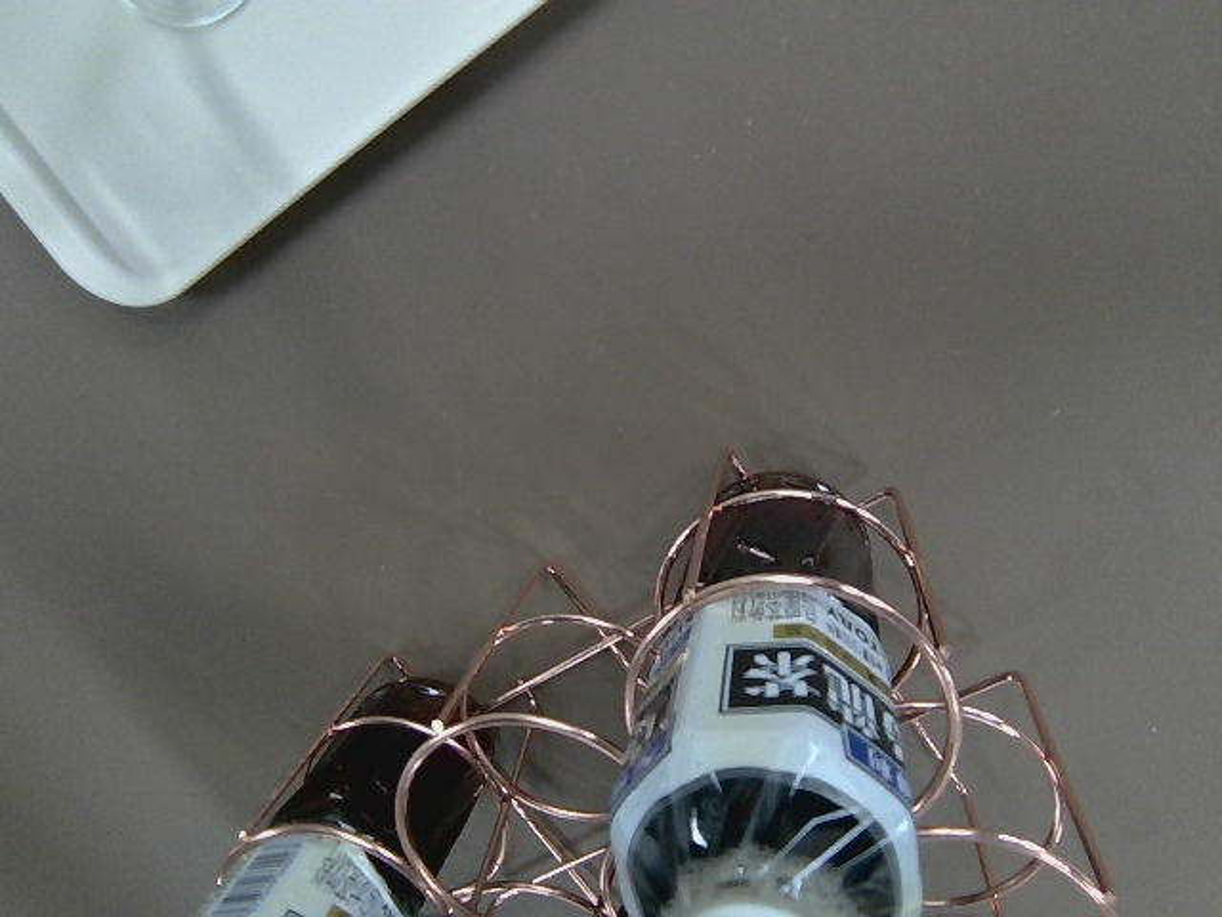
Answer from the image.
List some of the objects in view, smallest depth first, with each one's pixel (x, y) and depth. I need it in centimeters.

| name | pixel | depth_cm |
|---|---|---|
| dark glass bottle | [764, 776] | 16.7 |
| dark glass bottle | [350, 784] | 31.4 |
| white tray | [140, 153] | 32.5 |
| copper wire rack | [545, 709] | 39.2 |

